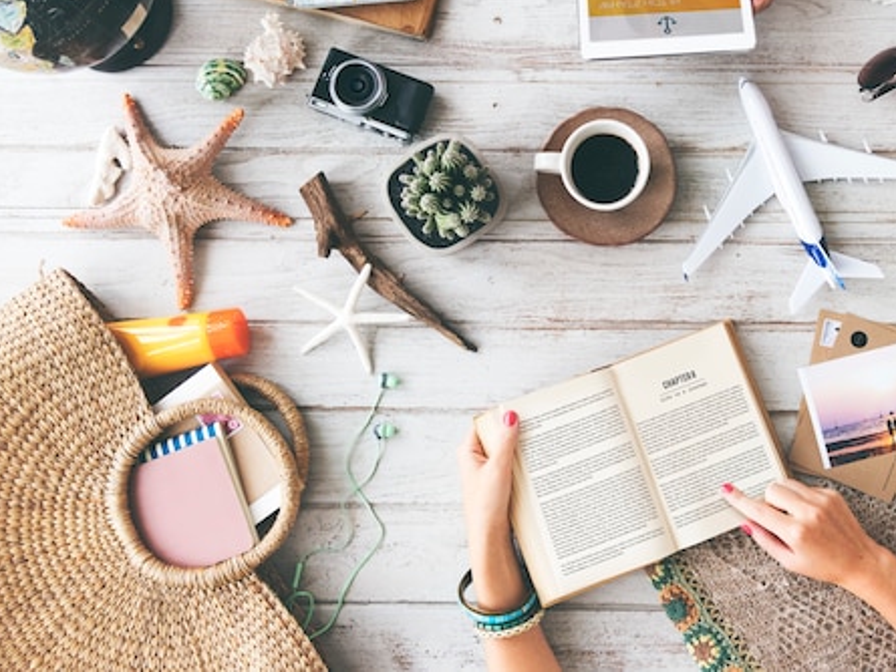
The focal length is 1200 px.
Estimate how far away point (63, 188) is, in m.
1.19
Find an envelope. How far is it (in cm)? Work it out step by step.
Position in the image: (856, 343)
Endpoints: (848, 485), (874, 322)
Span in the image = sqrt((874 - 848)**2 + (485 - 322)**2) = 165 px
Real span ~ 16.1 cm
Depth = focal length * real span / span in the image = 1200 * 16.1 / 165 = 117.1 cm
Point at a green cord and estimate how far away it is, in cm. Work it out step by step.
Position in the image: (357, 491)
Endpoints: (309, 638), (395, 379)
Span in the image = sqrt((395 - 309)**2 + (638 - 379)**2) = 273 px
Real span ~ 26.7 cm
Depth = focal length * real span / span in the image = 1200 * 26.7 / 273 = 117.4 cm
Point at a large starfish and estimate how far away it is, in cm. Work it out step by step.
Position in the image: (176, 194)
Endpoints: (127, 172), (288, 224)
Span in the image = sqrt((288 - 127)**2 + (224 - 172)**2) = 169 px
Real span ~ 16.3 cm
Depth = focal length * real span / span in the image = 1200 * 16.3 / 169 = 115.7 cm
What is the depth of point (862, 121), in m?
1.19
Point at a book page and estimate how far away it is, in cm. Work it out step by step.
Position in the image: (699, 429)
Endpoints: (683, 337), (719, 534)
Span in the image = sqrt((719 - 683)**2 + (534 - 337)**2) = 200 px
Real span ~ 19.2 cm
Depth = focal length * real span / span in the image = 1200 * 19.2 / 200 = 115.2 cm
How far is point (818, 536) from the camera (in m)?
1.10
